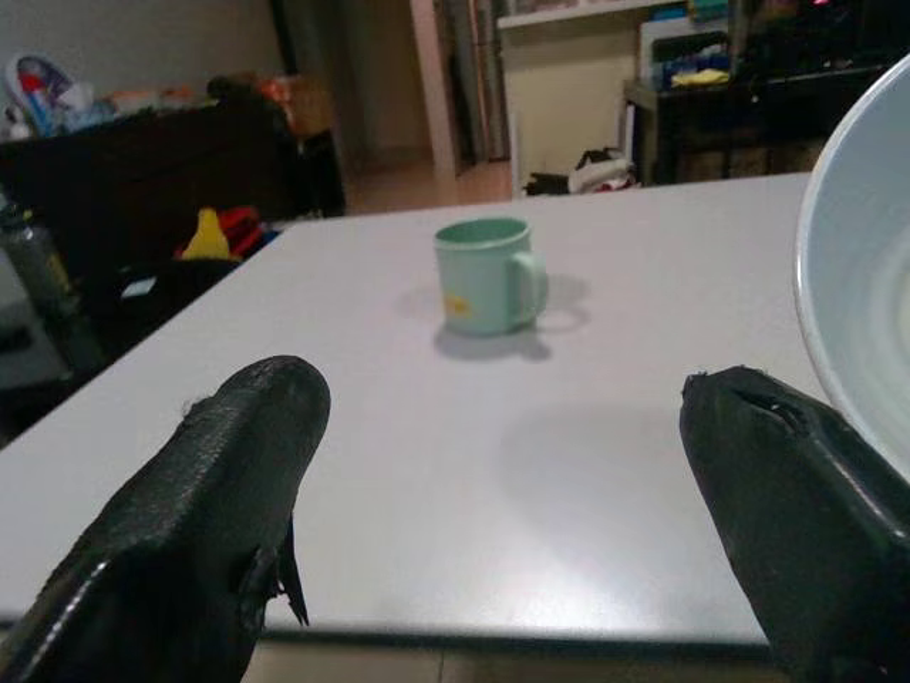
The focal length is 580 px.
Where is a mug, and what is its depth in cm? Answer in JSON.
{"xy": [486, 275], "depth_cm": 42.3}
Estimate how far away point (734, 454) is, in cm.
8.3
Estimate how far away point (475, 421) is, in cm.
37.7
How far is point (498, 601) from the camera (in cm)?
25.9
